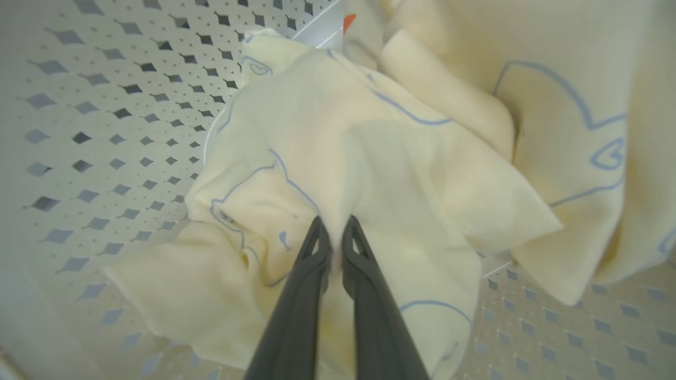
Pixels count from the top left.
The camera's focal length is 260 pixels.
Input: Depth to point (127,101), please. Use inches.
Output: Looks like 4.3 inches.
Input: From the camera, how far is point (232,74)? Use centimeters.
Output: Approximately 13.6 centimeters.
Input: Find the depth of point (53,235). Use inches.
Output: 3.6 inches from the camera.
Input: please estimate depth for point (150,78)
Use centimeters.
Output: Around 11.1 centimeters.
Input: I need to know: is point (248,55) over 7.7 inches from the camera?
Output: no
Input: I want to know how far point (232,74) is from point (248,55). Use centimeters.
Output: Looks like 1.5 centimeters.
